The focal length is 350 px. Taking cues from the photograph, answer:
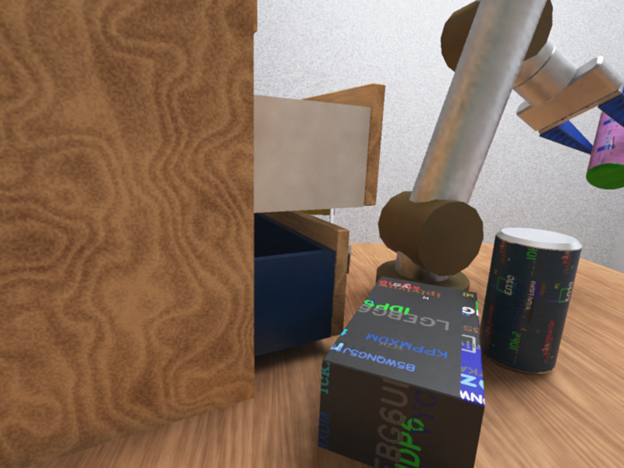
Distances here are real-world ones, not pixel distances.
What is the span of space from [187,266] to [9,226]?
0.299 feet

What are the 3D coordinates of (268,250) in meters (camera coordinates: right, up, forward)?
(-0.054, -0.021, 0.440)

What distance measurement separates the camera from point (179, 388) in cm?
24.4

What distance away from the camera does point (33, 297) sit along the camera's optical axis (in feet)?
0.629

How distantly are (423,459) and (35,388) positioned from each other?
226 millimetres

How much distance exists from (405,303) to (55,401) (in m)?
0.251

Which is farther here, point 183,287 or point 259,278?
point 259,278

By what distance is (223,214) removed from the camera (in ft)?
0.756

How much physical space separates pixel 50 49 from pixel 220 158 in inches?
3.76

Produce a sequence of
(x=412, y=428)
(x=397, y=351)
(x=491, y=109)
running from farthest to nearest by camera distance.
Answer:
(x=491, y=109), (x=397, y=351), (x=412, y=428)

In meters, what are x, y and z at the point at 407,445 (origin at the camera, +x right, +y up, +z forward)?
(0.055, -0.123, 0.205)

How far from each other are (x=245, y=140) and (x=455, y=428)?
0.680 feet

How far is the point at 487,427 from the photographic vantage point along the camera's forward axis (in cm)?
25.4

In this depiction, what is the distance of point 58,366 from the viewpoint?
0.205 m

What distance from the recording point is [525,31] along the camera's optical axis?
39.2cm

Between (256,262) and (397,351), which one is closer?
(397,351)

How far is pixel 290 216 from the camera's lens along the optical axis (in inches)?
15.49

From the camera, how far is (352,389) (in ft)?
0.696

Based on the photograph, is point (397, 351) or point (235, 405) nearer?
point (397, 351)

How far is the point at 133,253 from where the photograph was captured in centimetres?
21.0

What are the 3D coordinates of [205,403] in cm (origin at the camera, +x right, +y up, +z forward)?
(-7.7, -12.3, 25.6)

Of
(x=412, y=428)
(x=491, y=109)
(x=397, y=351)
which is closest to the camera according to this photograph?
(x=412, y=428)

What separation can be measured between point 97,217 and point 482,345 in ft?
1.114
